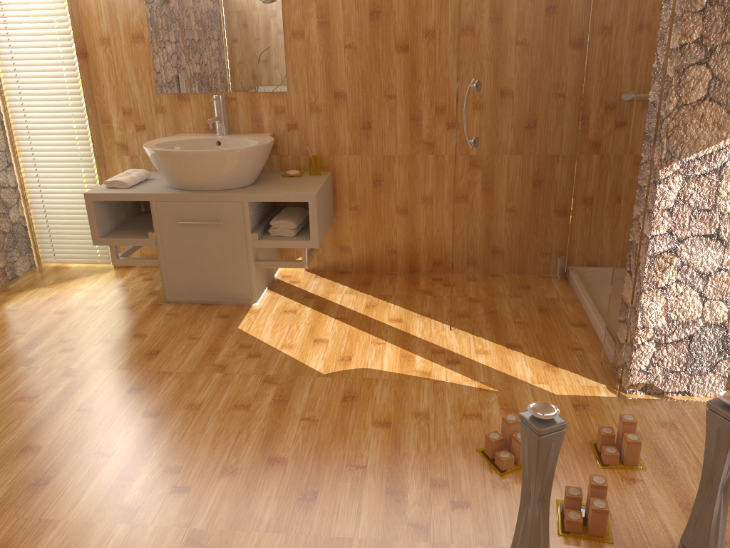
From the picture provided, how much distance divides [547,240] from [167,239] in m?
1.89

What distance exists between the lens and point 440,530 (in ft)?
5.65

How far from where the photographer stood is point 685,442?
81.0 inches

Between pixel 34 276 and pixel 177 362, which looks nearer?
pixel 177 362

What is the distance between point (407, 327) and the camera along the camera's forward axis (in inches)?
114

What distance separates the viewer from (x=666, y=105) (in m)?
1.93

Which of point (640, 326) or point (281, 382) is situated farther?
point (281, 382)

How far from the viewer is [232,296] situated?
316 centimetres

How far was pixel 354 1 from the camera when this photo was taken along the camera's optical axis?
3071mm

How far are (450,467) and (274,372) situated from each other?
88 centimetres

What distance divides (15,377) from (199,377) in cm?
75

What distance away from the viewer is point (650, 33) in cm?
202

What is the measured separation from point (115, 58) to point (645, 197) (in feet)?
8.79

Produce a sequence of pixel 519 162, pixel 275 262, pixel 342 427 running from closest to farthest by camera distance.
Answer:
pixel 342 427 < pixel 519 162 < pixel 275 262

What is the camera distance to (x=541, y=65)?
2.78 metres

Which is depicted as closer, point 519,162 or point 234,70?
point 519,162

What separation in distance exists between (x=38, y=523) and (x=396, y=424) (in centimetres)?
112

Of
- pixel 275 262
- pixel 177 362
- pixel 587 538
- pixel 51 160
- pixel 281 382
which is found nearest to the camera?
pixel 587 538

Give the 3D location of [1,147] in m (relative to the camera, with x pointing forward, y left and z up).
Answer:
(3.40, 1.96, 0.68)

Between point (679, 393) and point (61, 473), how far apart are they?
2110 millimetres

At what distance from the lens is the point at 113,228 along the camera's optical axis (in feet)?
10.7

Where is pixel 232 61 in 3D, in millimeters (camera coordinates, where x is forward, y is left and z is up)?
(3230, 676, 1083)

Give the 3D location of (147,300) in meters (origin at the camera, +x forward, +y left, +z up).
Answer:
(3.25, 1.12, -0.14)
